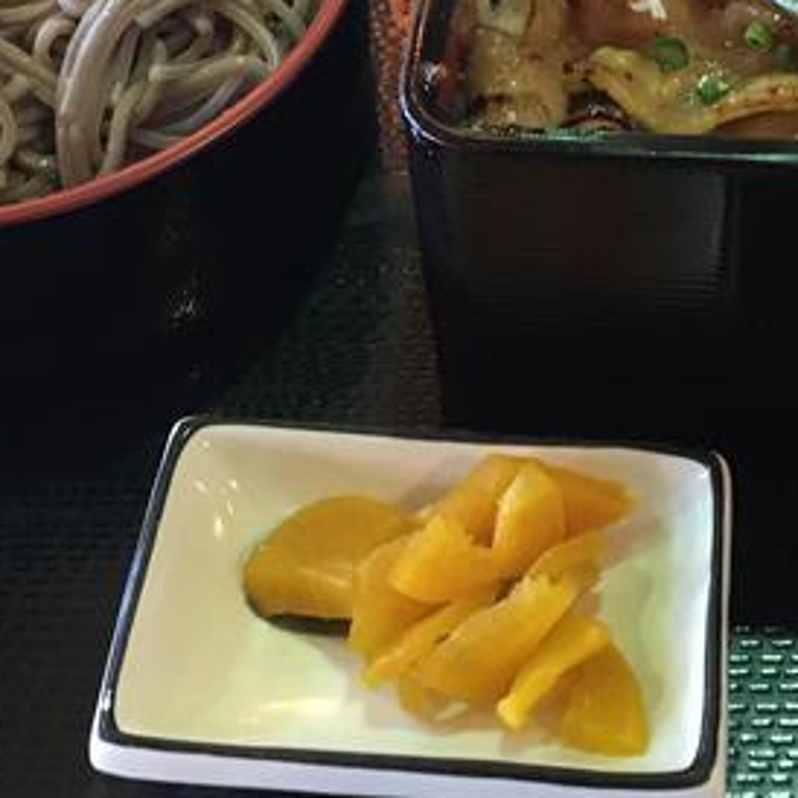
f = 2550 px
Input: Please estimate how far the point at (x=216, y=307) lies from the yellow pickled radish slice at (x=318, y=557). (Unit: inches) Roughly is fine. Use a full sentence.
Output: The estimated distance from the yellow pickled radish slice at (x=318, y=557) to the point at (x=216, y=307) is 3 in.
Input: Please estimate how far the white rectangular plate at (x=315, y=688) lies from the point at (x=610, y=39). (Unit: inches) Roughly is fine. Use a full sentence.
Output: The estimated distance from the point at (x=610, y=39) to the white rectangular plate at (x=315, y=688) is 5 in.
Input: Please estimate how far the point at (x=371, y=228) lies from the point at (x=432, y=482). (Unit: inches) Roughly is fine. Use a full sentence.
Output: The estimated distance from the point at (x=432, y=482) to the point at (x=371, y=228) is 3 in.
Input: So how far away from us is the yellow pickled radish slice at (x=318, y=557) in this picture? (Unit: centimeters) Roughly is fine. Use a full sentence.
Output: The yellow pickled radish slice at (x=318, y=557) lies at roughly 39 cm from the camera.
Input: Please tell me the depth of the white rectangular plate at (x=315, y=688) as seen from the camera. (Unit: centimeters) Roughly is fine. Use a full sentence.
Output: Measured from the camera, the white rectangular plate at (x=315, y=688) is 38 cm away.
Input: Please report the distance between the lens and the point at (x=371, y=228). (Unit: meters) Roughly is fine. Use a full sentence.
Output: The camera is separated from the point at (x=371, y=228) by 0.46 m.
